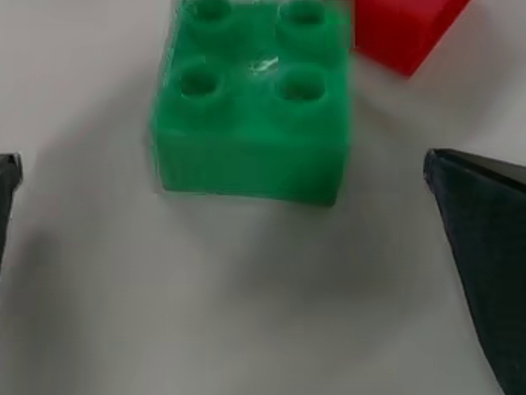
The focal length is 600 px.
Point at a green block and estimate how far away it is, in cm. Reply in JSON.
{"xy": [251, 114], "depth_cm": 9.6}
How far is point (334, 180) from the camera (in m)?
0.10
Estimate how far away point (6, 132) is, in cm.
11.7
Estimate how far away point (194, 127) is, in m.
0.10
